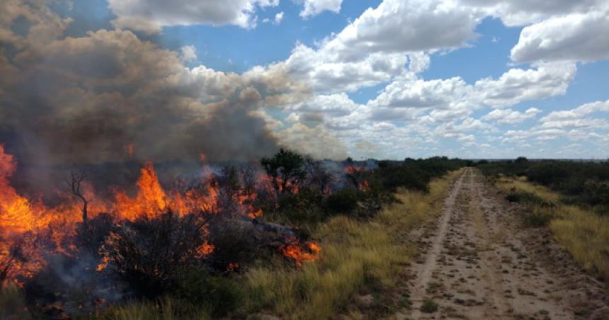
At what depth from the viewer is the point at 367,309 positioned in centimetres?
758

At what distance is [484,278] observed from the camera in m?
9.99

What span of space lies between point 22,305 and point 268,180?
56.5 ft

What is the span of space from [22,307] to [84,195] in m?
12.7

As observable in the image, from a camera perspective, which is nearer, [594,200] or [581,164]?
[594,200]

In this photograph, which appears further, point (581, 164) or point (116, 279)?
point (581, 164)

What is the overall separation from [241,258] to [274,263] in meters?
1.00

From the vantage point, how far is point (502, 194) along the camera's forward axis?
3064 centimetres

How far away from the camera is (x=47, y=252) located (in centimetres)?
859

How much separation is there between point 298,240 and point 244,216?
248 cm

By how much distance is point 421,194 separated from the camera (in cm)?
2966

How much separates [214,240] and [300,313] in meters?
4.05

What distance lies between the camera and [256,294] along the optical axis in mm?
7848

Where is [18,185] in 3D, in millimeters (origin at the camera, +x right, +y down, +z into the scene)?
(-15037, 1357, 17828)

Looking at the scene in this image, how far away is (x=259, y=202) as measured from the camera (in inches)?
766

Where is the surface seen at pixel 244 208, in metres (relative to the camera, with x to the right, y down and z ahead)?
(-2.71, 2.20, 15.38)

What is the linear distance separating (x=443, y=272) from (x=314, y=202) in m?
8.64

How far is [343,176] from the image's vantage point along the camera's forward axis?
97.8 ft

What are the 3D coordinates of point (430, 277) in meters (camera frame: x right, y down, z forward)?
(3.74, 3.48, 10.09)

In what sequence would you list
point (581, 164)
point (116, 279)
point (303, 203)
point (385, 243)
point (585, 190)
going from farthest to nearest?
point (581, 164), point (585, 190), point (303, 203), point (385, 243), point (116, 279)

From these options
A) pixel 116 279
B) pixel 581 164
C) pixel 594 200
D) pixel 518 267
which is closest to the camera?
pixel 116 279

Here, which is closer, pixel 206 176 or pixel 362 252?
pixel 362 252

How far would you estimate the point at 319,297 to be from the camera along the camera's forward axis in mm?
7410
